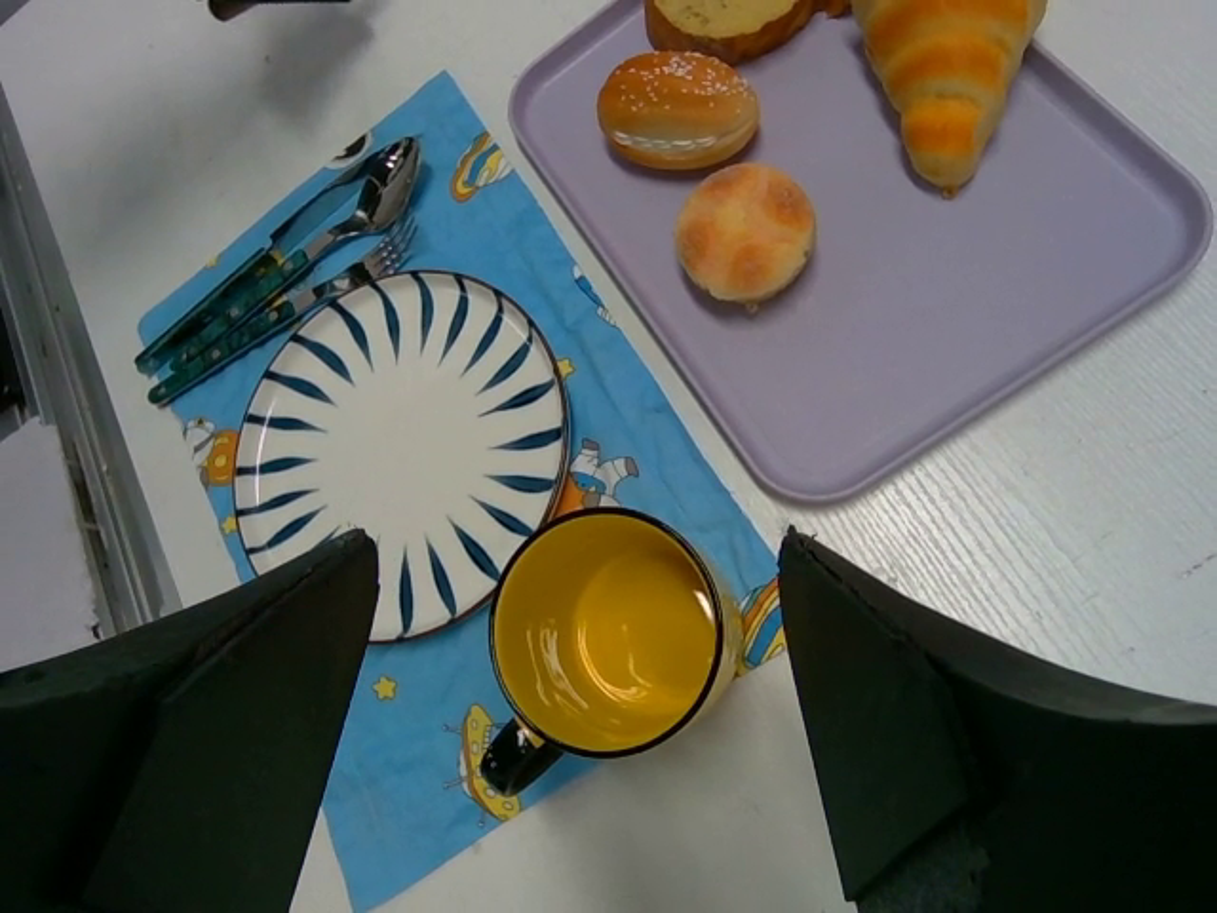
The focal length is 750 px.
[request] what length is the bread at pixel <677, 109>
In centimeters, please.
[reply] Looks like 8.1 centimeters.
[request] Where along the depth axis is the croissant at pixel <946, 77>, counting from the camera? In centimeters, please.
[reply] Around 32.5 centimeters.
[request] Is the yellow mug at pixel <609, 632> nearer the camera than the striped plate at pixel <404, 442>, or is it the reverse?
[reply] Looks like the yellow mug.
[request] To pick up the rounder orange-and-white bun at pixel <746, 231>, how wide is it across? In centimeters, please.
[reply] I'd estimate 6.4 centimeters.
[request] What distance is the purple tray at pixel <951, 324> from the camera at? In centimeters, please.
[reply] It's 33.6 centimeters away.
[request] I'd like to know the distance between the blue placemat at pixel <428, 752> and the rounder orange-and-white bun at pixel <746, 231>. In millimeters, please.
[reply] approx 289 millimeters
